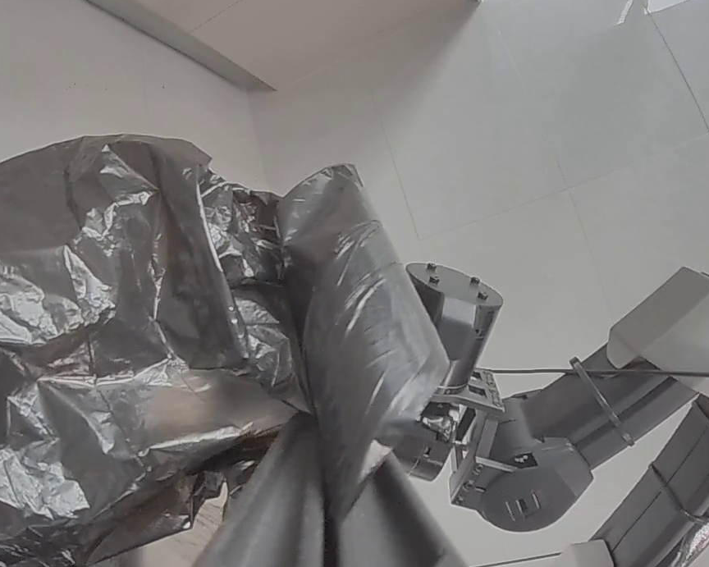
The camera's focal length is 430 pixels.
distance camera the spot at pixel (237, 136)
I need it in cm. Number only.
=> 116.6
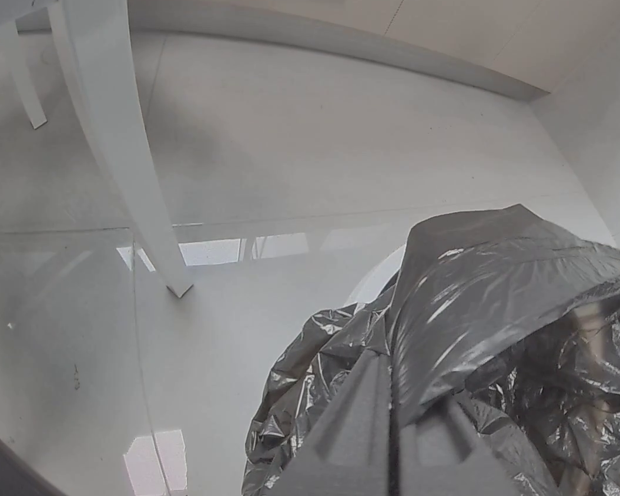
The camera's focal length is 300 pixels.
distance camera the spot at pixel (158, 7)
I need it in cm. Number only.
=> 49.1
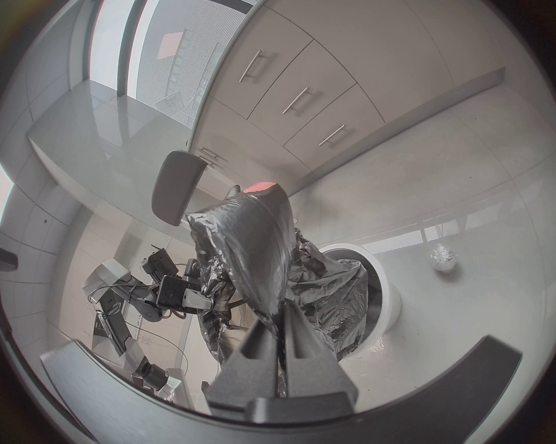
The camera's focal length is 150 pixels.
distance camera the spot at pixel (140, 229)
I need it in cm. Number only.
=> 194.9
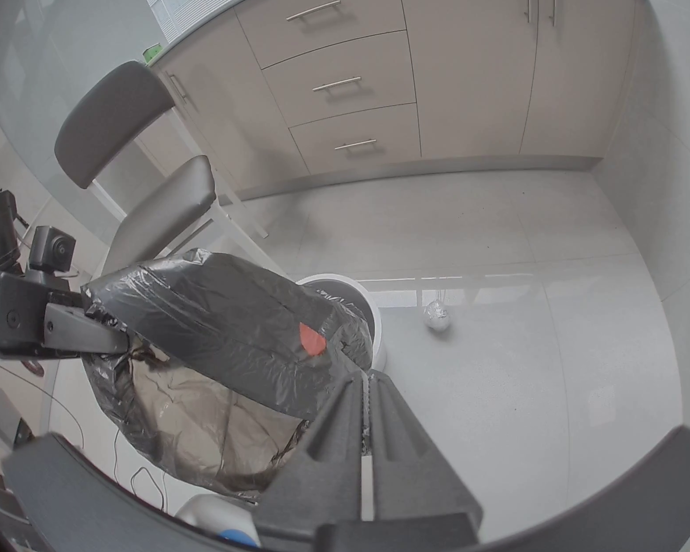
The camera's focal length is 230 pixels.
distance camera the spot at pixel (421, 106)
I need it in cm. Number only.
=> 57.0
